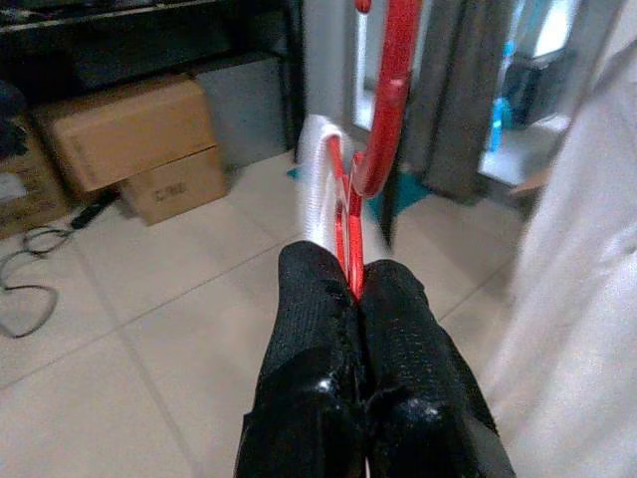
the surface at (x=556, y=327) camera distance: 42.6 cm
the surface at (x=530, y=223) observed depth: 51.7 cm
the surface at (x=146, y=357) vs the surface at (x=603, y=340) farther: the surface at (x=146, y=357)
